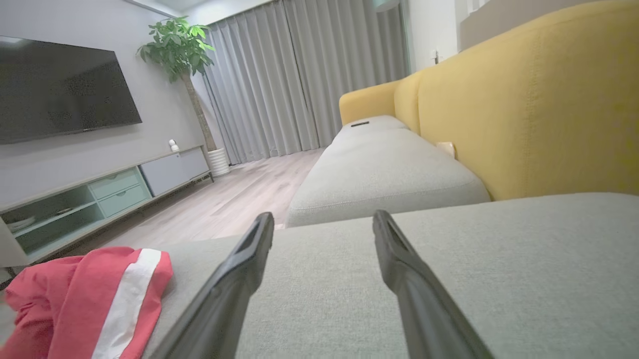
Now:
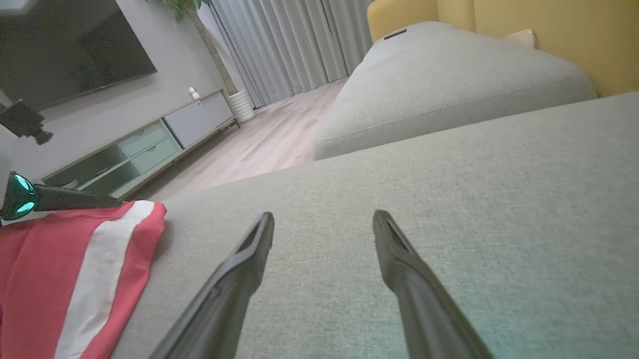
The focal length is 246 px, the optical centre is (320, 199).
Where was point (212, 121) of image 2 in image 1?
[187, 173]
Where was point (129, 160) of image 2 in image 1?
[95, 203]
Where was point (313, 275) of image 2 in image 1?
[290, 305]
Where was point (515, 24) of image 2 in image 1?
[443, 136]
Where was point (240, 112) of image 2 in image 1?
[216, 167]
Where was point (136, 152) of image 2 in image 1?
[105, 195]
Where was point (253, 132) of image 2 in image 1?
[226, 188]
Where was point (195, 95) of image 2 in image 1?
[175, 148]
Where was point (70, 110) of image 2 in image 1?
[45, 147]
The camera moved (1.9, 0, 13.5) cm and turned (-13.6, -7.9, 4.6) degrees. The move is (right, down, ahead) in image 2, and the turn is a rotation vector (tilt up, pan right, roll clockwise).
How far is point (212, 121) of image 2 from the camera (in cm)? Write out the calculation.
Same point in image 1: (187, 173)
Lens distortion: small
With the camera's turn undone = (187, 173) rotated by (13.6, 7.9, -4.6) degrees = (219, 125)
Shift in x = 219 - 212 = 7 px, too small to triangulate
Depth: about 264.1 cm
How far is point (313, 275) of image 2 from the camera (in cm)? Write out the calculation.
Same point in image 1: (290, 305)
Lens distortion: small
With the camera's turn undone = (290, 305) rotated by (13.6, 7.9, -4.6) degrees = (331, 241)
Shift in y = 241 - 275 = -34 px
Pixels from centre = 241 - 199 = 42 px
Depth = (focal length * move down - pixels from centre * move ahead) / shift = (246 * 0 - 42 * 13.5) / (-34) = (0 - 567) / (-34) = -567 / (-34) = 16.7 cm
